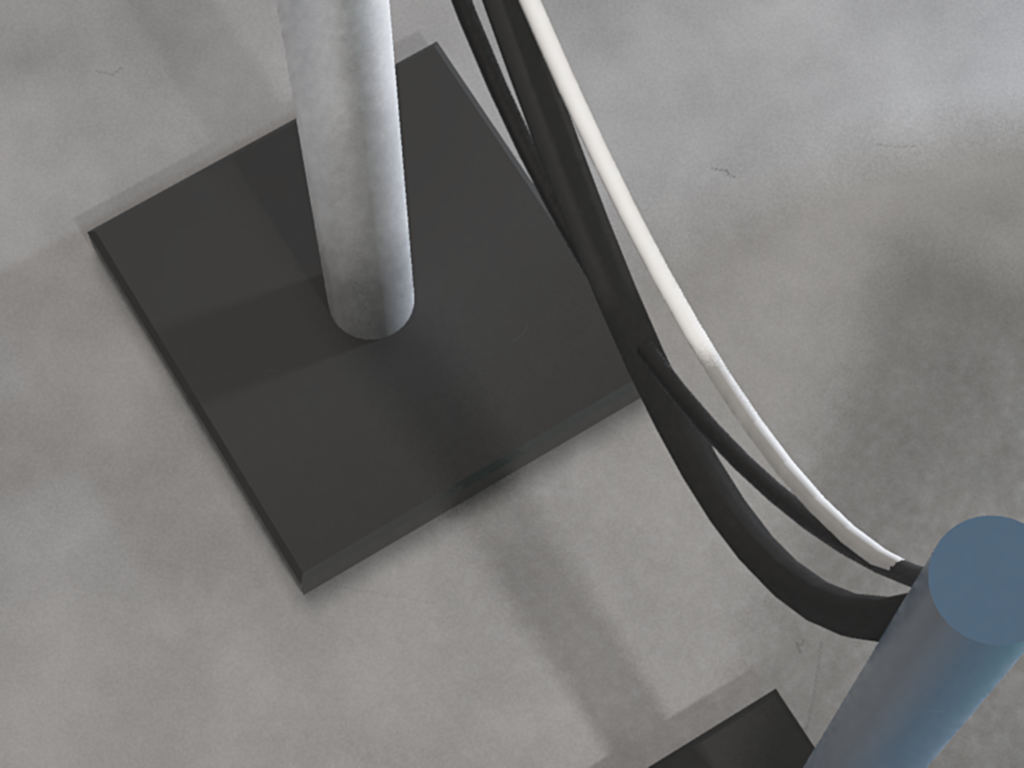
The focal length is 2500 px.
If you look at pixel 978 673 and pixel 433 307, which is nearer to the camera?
pixel 978 673

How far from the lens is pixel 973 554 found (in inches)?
13.50

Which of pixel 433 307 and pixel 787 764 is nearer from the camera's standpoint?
pixel 787 764

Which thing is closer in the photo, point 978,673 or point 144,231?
point 978,673

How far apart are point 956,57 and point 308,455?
23.0 centimetres

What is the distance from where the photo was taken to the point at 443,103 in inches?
28.44

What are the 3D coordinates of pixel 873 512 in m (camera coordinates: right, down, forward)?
(0.101, 0.036, 0.697)

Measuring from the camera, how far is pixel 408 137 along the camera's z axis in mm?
719

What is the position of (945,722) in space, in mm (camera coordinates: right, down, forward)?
(67, 52, 386)

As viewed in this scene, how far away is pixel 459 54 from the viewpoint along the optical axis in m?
0.74

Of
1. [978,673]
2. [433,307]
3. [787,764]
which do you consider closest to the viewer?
[978,673]

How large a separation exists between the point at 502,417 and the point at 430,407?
2.0 centimetres

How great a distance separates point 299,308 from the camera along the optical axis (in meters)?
0.70

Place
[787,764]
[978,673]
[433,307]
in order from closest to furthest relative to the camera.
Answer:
[978,673] → [787,764] → [433,307]

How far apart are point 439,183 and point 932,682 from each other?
1.221 feet

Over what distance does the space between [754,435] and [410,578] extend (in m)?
0.29

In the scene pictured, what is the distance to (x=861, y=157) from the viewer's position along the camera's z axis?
0.73 m

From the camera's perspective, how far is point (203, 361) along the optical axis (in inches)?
27.37

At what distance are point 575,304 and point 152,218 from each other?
12.3cm

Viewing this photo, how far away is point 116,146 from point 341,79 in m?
0.20

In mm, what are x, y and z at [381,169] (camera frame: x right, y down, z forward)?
(-31, -51, 597)

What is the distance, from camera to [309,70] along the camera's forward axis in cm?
54.5

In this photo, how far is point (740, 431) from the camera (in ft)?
2.31
